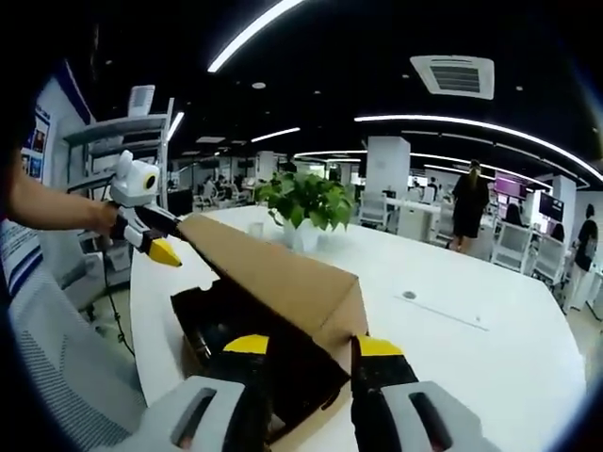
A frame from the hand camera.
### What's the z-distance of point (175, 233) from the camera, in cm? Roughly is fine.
About 28 cm from the camera.

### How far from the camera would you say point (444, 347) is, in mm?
Roughly 286 mm.

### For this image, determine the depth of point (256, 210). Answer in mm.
Estimated at 1579 mm.

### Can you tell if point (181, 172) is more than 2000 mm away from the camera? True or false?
True.

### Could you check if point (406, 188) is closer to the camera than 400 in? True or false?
True.

